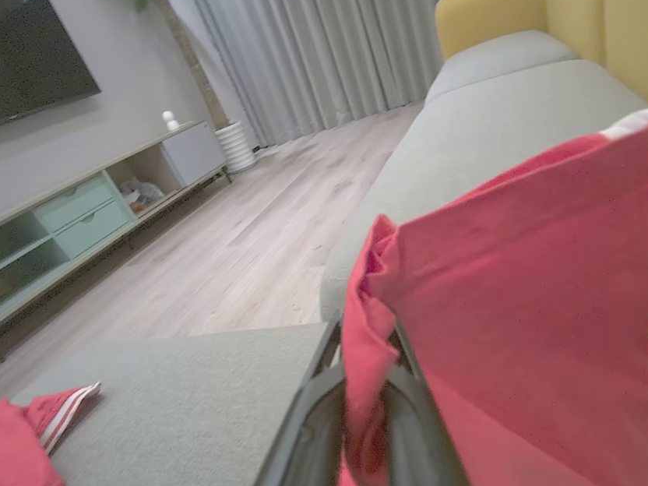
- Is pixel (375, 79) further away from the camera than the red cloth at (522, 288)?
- yes
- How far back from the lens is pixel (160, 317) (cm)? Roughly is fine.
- 149 cm
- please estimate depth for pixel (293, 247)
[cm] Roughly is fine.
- 159 cm
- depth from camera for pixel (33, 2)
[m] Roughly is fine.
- 2.32 m
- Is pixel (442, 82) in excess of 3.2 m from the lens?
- no
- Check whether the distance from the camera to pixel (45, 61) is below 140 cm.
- no
